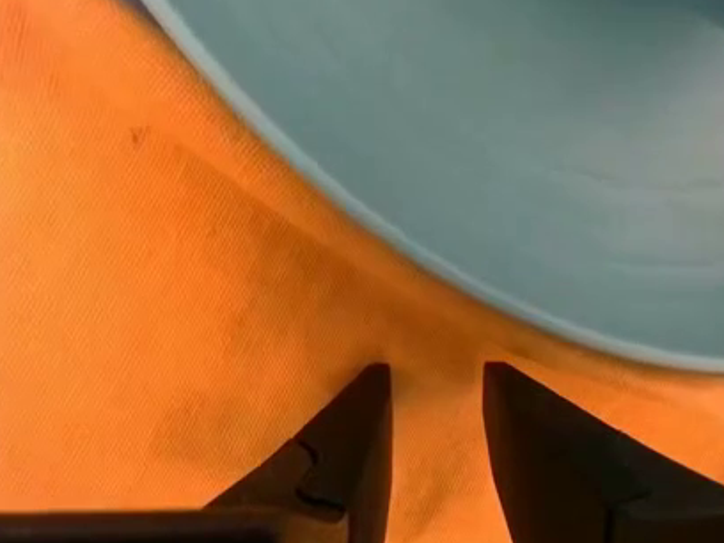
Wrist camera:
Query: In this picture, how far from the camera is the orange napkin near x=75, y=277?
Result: 9.1 cm.
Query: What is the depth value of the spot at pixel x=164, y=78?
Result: 9.2 cm.
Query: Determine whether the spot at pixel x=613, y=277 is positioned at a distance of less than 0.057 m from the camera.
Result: No.
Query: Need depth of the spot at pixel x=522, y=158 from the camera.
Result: 10.6 cm.
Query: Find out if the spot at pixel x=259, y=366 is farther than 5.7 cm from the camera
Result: Yes.
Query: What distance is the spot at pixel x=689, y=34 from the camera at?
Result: 11.0 cm.
